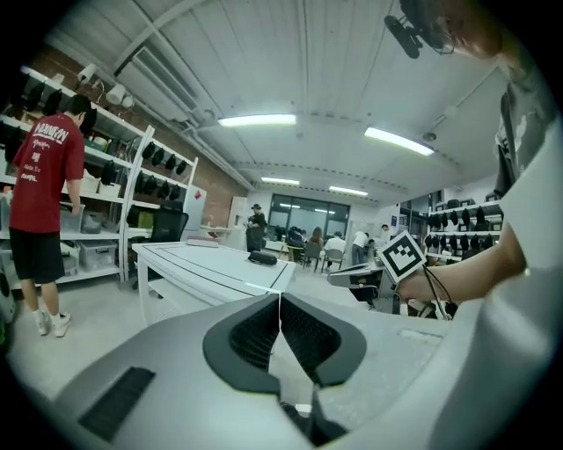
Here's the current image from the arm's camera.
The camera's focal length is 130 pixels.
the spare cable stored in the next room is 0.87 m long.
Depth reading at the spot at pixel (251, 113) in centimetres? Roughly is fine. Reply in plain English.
The spot at pixel (251, 113) sits about 191 cm away.
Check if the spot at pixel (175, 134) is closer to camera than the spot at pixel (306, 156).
Yes.
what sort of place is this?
it's an indoor workshop or lab-like room with shelves along the walls and people in the background.
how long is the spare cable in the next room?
the spare cable is 0.87 m long.
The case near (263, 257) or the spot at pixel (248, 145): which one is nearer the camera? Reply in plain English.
The nearer one is the case near (263, 257).
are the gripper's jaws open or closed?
closed, the tips are touching
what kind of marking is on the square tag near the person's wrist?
it has a black and white blocky pattern, like a fiducial marker.
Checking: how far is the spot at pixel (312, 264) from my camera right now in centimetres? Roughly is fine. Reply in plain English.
The spot at pixel (312, 264) sits about 417 cm away.
